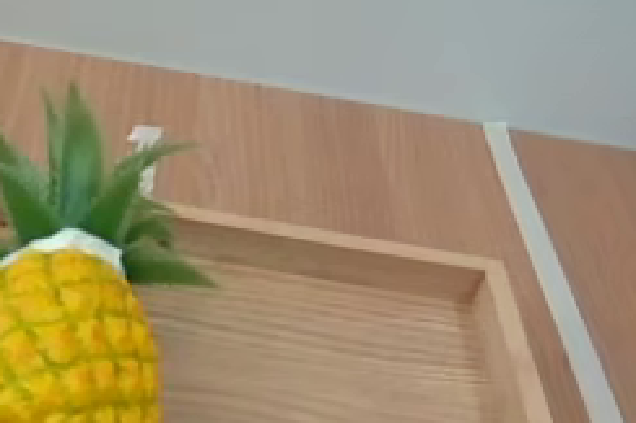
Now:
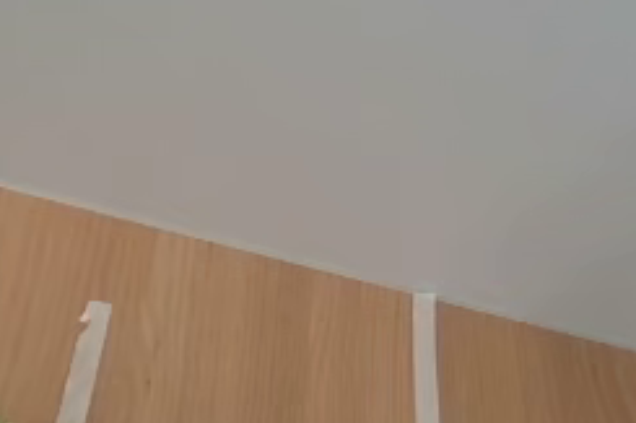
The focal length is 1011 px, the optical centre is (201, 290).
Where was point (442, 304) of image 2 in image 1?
[516, 131]
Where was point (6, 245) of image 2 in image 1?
[38, 85]
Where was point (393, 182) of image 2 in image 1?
out of view
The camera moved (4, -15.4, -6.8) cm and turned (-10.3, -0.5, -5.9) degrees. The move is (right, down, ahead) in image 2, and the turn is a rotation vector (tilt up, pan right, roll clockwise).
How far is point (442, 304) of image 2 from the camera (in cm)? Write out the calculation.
Same point in image 1: (516, 131)
Lens distortion: small
Without the rotation = (516, 131) rotated by (10.3, 0.5, 5.9) degrees = (565, -27)
Shift in y = -27 − 304 = -331 px
Pixels from centre = -27 − 290 = -317 px
Depth = (focal length × move down − pixels from centre × move ahead) ÷ shift = (1011 × (-15.4) − (-317) × (-6.8)) ÷ (-331) = (-15569.4 − 2155.6) ÷ (-331) = -17725 ÷ (-331) = 53.5 cm
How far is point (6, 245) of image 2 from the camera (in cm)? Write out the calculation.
Same point in image 1: (38, 85)
Lens distortion: small
Without the rotation = (38, 85) rotated by (10.3, 0.5, 5.9) degrees = (71, -129)
Shift in y = -129 − 245 = -374 px
Pixels from centre = -129 − 290 = -419 px
Depth = (focal length × move down − pixels from centre × move ahead) ÷ shift = (1011 × (-15.4) − (-419) × (-6.8)) ÷ (-374) = (-15569.4 − 2849.2) ÷ (-374) = -18418.6 ÷ (-374) = 49.2 cm
